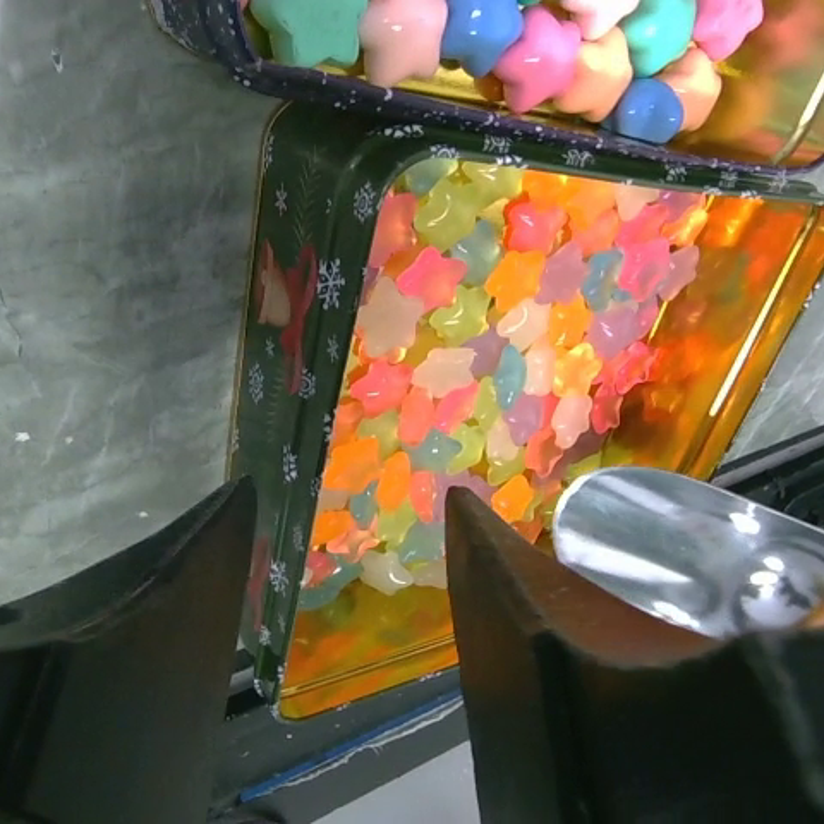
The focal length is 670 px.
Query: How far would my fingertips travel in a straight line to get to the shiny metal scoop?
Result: 15.7 cm
